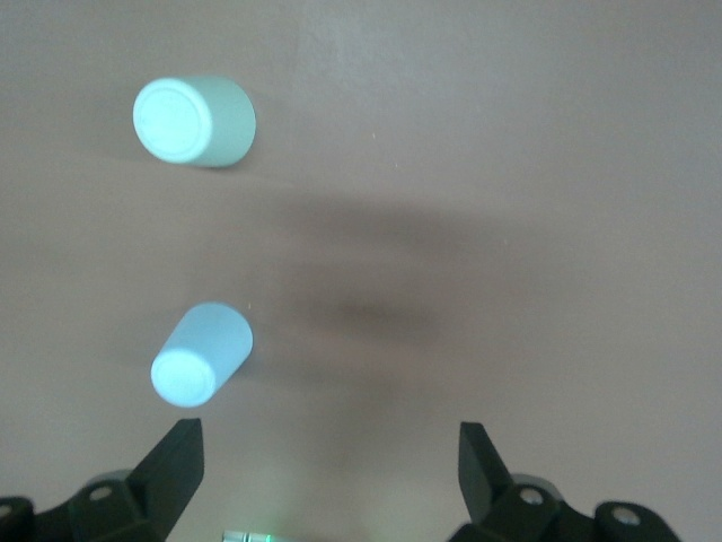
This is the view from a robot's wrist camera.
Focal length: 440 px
Tell me how wide the blue cup is. -> 6.6 cm
I want to know how far the blue cup is from the camera. -> 37.5 cm
What's the span of the blue cup along its longest direction? -> 10.1 cm
